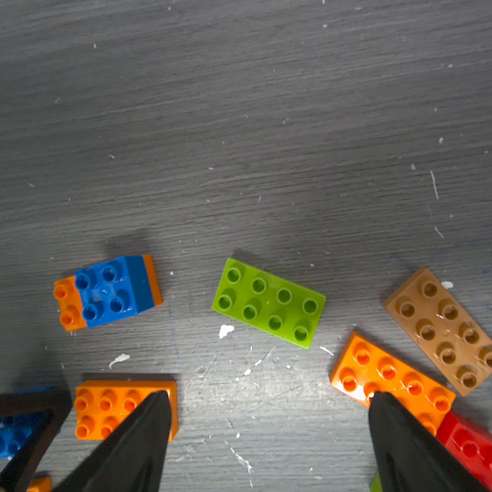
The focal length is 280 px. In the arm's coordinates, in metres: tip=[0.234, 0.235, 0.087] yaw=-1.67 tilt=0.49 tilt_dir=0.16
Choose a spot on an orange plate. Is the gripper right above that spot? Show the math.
Orange plate: at (390, 377)
Where the gripper would land: (295, 343)
Error right in the image: about 0.054 m
Error up in the image: about -0.016 m
Image right, in the arm's axes = (cos(yaw), sin(yaw)) = (cos(-1.67), sin(-1.67)) = (-0.099, -0.995)
Image up, in the arm's axes = (-sin(yaw), cos(yaw)) = (0.995, -0.099)
Move = error right * image right + error up * image up = 0.054 * (-0.099, -0.995) + (-0.016) * (0.995, -0.099) = (-0.021, -0.052) m
New position = tip + move = (0.234, 0.235) + (-0.021, -0.052) = (0.213, 0.183) m
Distance to move = sqrt((-0.021)^2 + (-0.052)^2) = 0.056 m
Lined up (within 0.02 m)? 0.056 >= 0.02, so no
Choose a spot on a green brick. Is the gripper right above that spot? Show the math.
Green brick: at (268, 304)
Where the gripper would land: (295, 343)
Error right in the image: about -0.016 m
Error up in the image: about 0.021 m
Image right, in the arm's axes = (cos(yaw), sin(yaw)) = (cos(-1.67), sin(-1.67)) = (-0.099, -0.995)
Image up, in the arm's axes = (-sin(yaw), cos(yaw)) = (0.995, -0.099)
Move = error right * image right + error up * image up = -0.016 * (-0.099, -0.995) + 0.021 * (0.995, -0.099) = (0.022, 0.014) m
New position = tip + move = (0.234, 0.235) + (0.022, 0.014) = (0.256, 0.249) m
Distance to move = sqrt(0.022^2 + 0.014^2) = 0.026 m
Lined up (within 0.02 m)? 0.026 >= 0.02, so no
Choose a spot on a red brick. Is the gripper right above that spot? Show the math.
Red brick: at (475, 447)
Where the gripper would land: (295, 343)
Error right in the image: about 0.094 m
Error up in the image: about -0.044 m
Image right, in the arm's axes = (cos(yaw), sin(yaw)) = (cos(-1.67), sin(-1.67)) = (-0.099, -0.995)
Image up, in the arm's axes = (-sin(yaw), cos(yaw)) = (0.995, -0.099)
Move = error right * image right + error up * image up = 0.094 * (-0.099, -0.995) + (-0.044) * (0.995, -0.099) = (-0.053, -0.089) m
New position = tip + move = (0.234, 0.235) + (-0.053, -0.089) = (0.181, 0.146) m
Distance to move = sqrt((-0.053)^2 + (-0.089)^2) = 0.104 m
Lined up (within 0.02 m)? 0.104 >= 0.02, so no
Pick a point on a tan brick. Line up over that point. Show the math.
Tan brick: at (445, 330)
Where the gripper would land: (295, 343)
Error right in the image: about 0.083 m
Error up in the image: about 0.009 m
Image right, in the arm's axes = (cos(yaw), sin(yaw)) = (cos(-1.67), sin(-1.67)) = (-0.099, -0.995)
Image up, in the arm's axes = (-sin(yaw), cos(yaw)) = (0.995, -0.099)
Move = error right * image right + error up * image up = 0.083 * (-0.099, -0.995) + 0.009 * (0.995, -0.099) = (0.001, -0.083) m
New position = tip + move = (0.234, 0.235) + (0.001, -0.083) = (0.235, 0.152) m
Distance to move = sqrt(0.001^2 + (-0.083)^2) = 0.083 m
Lined up before the move (within 0.02 m)? 0.083 >= 0.02, so no
